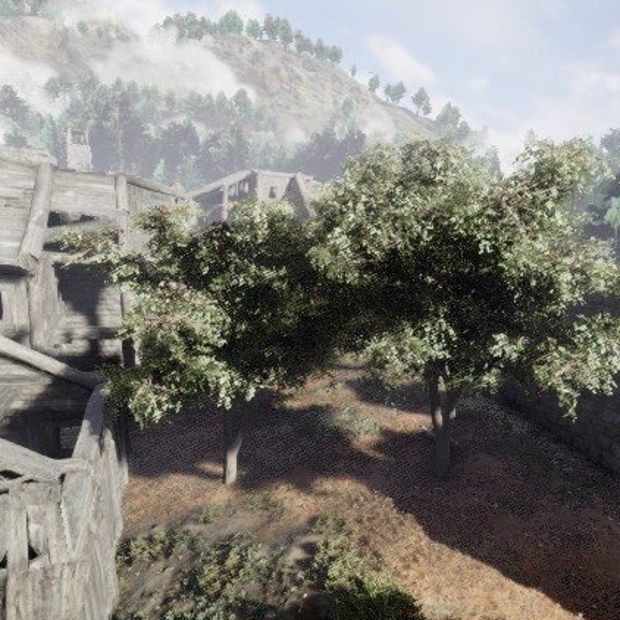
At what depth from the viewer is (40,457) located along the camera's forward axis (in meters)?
8.80

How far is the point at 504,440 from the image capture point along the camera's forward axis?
1378 cm

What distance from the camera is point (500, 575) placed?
873 cm

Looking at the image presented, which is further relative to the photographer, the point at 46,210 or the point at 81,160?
the point at 81,160

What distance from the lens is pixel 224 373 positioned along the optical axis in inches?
382

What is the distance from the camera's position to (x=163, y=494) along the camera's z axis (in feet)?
44.5

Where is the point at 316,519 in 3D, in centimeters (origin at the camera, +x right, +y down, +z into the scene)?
(19, 507, 1096)

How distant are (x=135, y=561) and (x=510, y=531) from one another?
8.72 metres

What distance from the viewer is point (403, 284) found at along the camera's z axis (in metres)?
9.89

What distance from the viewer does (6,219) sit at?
16503mm

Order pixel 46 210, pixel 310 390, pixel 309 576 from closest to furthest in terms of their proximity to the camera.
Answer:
pixel 309 576, pixel 46 210, pixel 310 390

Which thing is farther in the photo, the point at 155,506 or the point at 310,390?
the point at 310,390

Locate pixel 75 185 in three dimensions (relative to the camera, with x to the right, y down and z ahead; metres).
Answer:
(-8.51, -4.46, 19.06)

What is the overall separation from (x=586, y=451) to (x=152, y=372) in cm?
1262

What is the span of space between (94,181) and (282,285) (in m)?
12.7

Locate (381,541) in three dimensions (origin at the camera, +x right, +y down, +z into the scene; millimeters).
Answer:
(1567, 5068, 9728)

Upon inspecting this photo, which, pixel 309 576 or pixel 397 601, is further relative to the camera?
pixel 309 576

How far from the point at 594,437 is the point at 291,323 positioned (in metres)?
9.95

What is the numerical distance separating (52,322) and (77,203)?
4.31 meters

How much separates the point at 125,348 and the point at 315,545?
12.2 m

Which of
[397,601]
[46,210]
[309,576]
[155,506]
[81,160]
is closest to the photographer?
[397,601]

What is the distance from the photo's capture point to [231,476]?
13.3 m

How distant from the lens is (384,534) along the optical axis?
9943 millimetres
